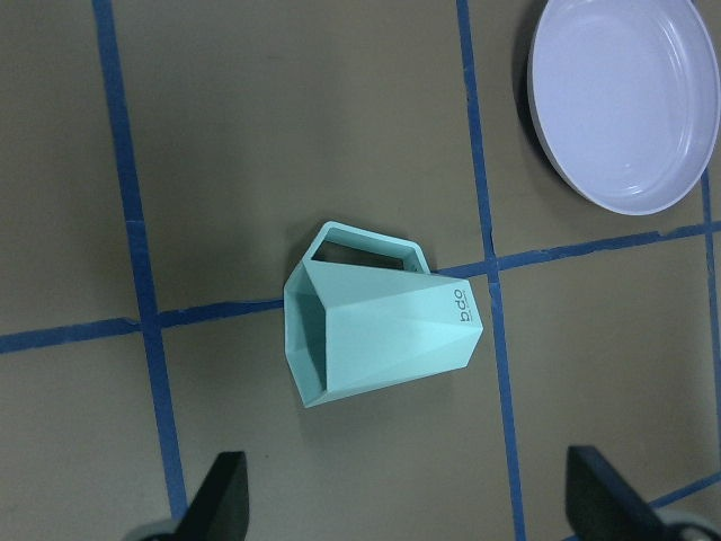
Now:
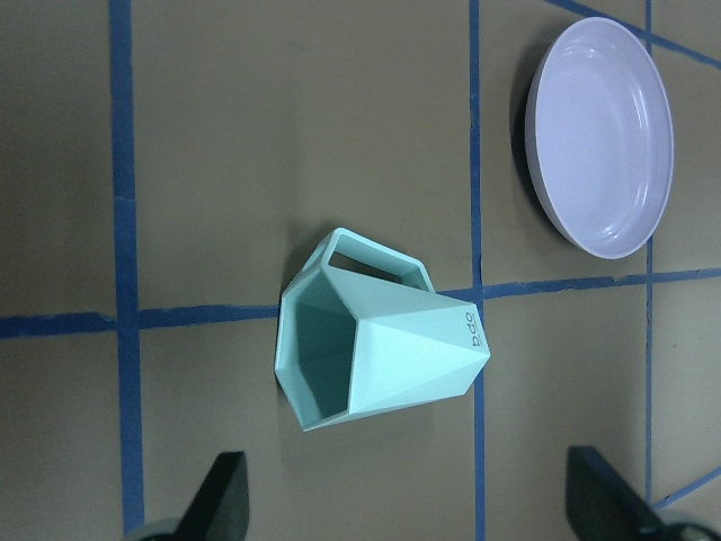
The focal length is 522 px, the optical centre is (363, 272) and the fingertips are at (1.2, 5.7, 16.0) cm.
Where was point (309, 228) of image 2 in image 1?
[306, 224]
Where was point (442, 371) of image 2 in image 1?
[428, 347]
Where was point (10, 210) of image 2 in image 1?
[42, 241]
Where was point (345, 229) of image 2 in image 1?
[334, 222]
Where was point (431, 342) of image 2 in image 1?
[410, 322]
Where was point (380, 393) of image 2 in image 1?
[359, 373]
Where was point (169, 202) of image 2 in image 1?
[173, 218]
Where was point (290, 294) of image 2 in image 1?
[289, 287]
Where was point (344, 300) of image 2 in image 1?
[317, 290]
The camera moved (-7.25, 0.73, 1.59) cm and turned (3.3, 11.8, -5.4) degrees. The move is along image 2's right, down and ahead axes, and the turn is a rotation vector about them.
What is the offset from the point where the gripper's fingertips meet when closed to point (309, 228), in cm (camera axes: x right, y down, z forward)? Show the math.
In image 1: (306, 224)
Lens distortion: small
With the camera's turn undone = (306, 224) rotated by (-3.3, -11.8, 5.4) degrees = (197, 242)
Disparity in x = 197 - 309 = -112 px
Pixels from centre = 197 - 363 = -166 px
Depth = (focal length * move right - pixels from centre * move ahead) / disparity = (522 * (-7.25) - (-166) * 1.59) / (-112) = (-3784.5 - (-263.94)) / (-112) = -3520.56 / (-112) = 31.4 cm
Right of the camera = (x - centre x) * depth / focal length = (309 - 363) * 31.4 / 522 = -3.2 cm
Down from the camera = (y - centre y) * depth / focal length = (228 - 272) * 31.4 / 522 = -2.6 cm
Offset = (right, down, depth) - fingertips = (-3.2, -2.6, 31.4) - (1.2, 5.7, 16.0) = (-4.4, -8.3, 15.4) cm
Between the fingers? no
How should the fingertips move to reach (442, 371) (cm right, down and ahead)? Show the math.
In image 1: (428, 347)
Lens distortion: small
With the camera's turn undone = (428, 347) rotated by (-3.3, -11.8, 5.4) degrees = (311, 379)
Disparity in x = 311 - 442 = -131 px
Pixels from centre = 311 - 363 = -52 px
Depth = (focal length * move right - pixels from centre * move ahead) / disparity = (522 * (-7.25) - (-52) * 1.59) / (-131) = (-3784.5 - (-82.68)) / (-131) = -3701.82 / (-131) = 28.3 cm
Right of the camera = (x - centre x) * depth / focal length = (442 - 363) * 28.3 / 522 = 4.3 cm
Down from the camera = (y - centre y) * depth / focal length = (371 - 272) * 28.3 / 522 = 5.4 cm
Offset = (right, down, depth) - fingertips = (4.3, 5.4, 28.3) - (1.2, 5.7, 16.0) = (3.1, -0.3, 12.3) cm
Between the fingers? no
